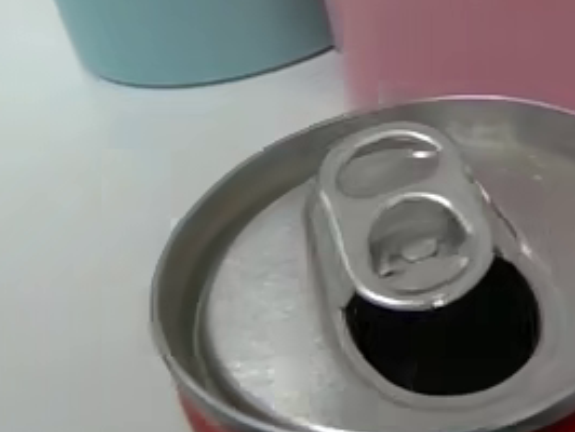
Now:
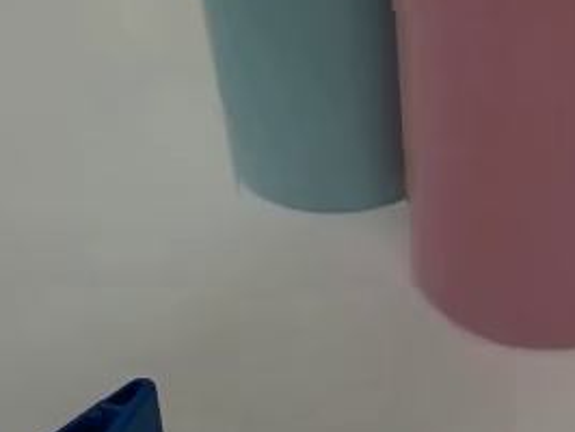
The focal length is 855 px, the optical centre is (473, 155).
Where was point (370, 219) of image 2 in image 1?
[283, 75]
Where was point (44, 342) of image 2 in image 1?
out of view
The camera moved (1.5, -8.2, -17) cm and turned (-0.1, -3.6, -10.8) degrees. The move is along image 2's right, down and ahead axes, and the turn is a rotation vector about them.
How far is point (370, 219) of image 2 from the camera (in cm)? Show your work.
Same point in image 1: (283, 75)
Lens distortion: small
With the camera's turn undone = (283, 75) rotated by (0.1, 3.6, 10.8) degrees = (357, 46)
Parallax in y = 46 - 219 = -173 px
Pixels from centre = 46 - 155 = -109 px
Depth = (focal length * move down - pixels from centre * move ahead) / parallax = (855 * (-8.2) - (-109) * (-17)) / (-173) = (-7011 - 1853) / (-173) = -8864 / (-173) = 51.2 cm
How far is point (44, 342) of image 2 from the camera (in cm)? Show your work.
Same point in image 1: out of view, so can't triangulate
Depth by eye: about 42.6 cm
